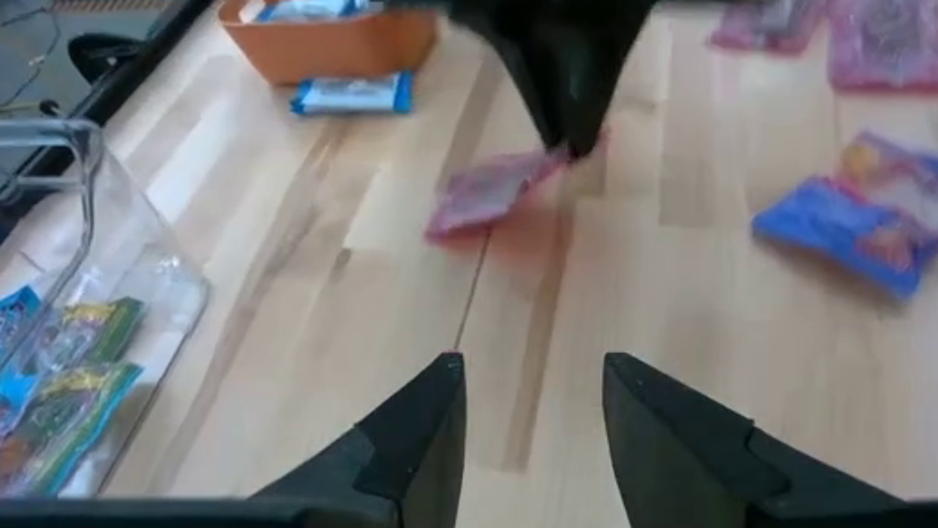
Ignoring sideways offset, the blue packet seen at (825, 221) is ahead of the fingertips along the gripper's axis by 6.5 inches.
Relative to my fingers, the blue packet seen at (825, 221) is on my right.
